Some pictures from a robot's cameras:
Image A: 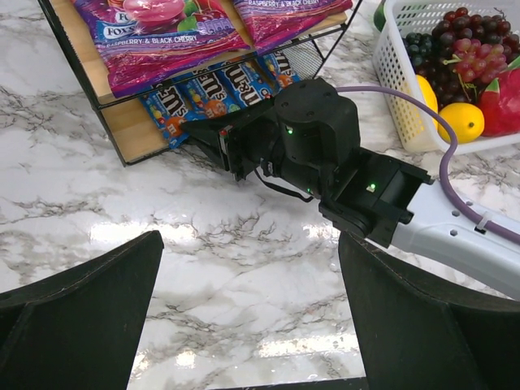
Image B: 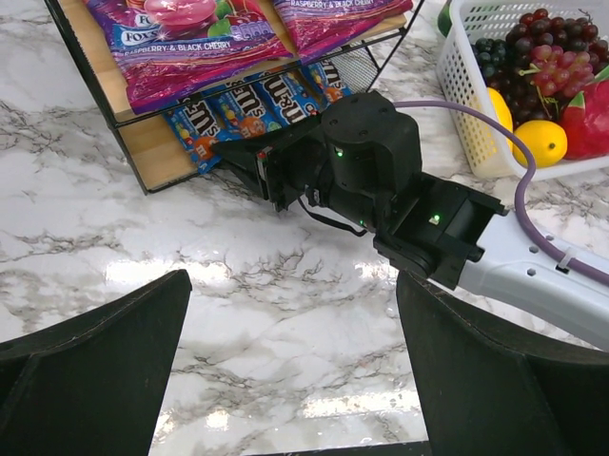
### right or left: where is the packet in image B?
Left

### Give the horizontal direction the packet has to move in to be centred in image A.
Right

